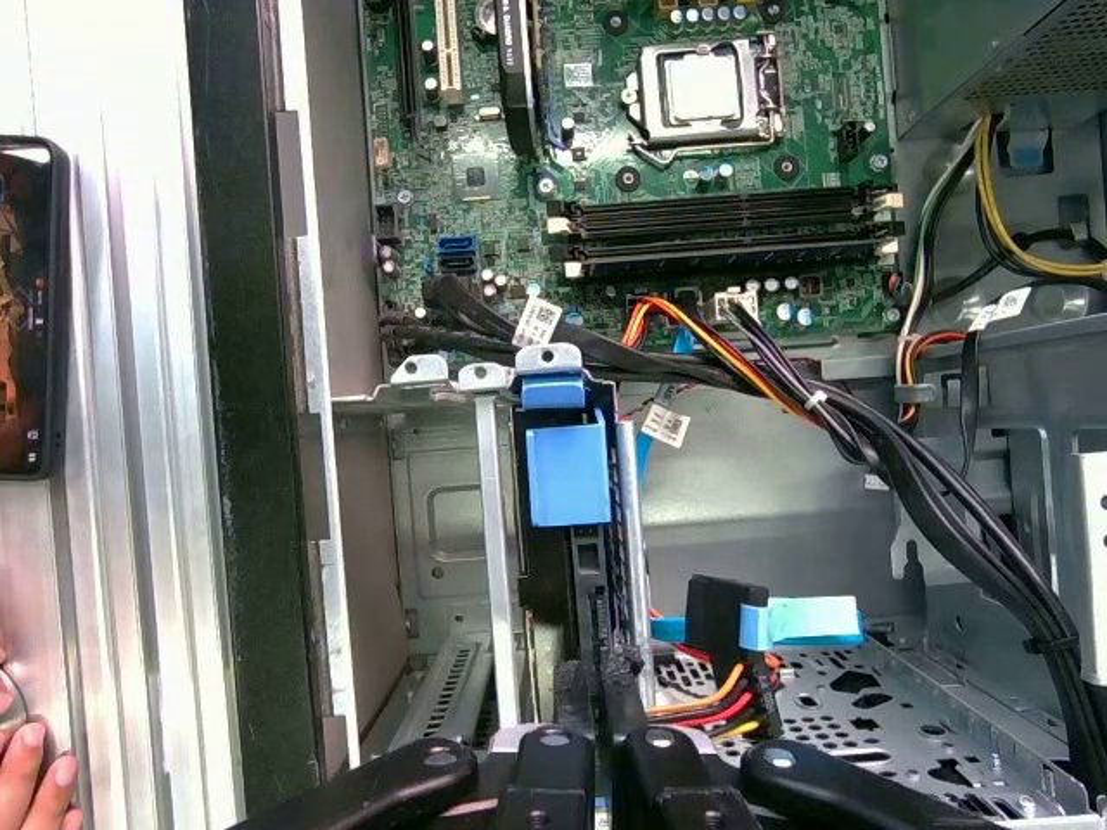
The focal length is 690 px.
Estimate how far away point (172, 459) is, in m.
0.339
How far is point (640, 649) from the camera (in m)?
0.187
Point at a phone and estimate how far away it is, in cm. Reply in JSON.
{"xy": [31, 163], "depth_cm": 32.6}
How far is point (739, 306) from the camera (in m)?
0.291
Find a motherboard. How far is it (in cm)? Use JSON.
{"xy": [585, 154], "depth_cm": 31.9}
